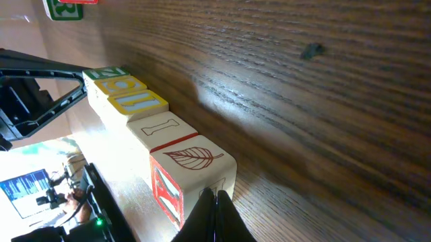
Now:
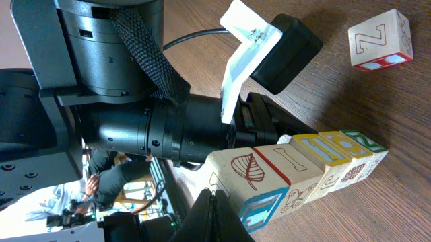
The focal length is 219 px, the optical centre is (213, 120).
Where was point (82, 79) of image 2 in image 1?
moved
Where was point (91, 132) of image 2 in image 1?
moved
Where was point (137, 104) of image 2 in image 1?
out of view
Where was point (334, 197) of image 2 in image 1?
hidden
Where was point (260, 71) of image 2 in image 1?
moved
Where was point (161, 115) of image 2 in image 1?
out of view
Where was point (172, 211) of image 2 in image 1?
[100, 211]
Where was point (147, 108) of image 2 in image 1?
out of view
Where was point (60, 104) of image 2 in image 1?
out of view
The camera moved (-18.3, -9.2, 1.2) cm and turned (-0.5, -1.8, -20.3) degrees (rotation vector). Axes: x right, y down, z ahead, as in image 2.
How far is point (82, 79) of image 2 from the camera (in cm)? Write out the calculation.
In image 1: it moved, so can't triangulate
Depth by eye ≈ 12.1 cm
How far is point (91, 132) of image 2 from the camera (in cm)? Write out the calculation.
In image 1: it moved, so can't triangulate
Depth by eye ≈ 15.4 cm
